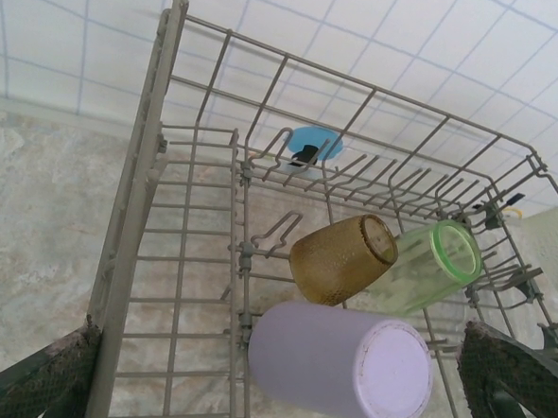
lens-to-point (327, 289) distance: 0.339 meters.
distance between point (327, 289) and point (413, 221): 0.287 meters.
point (444, 48) or point (165, 261) in front: Point (165, 261).
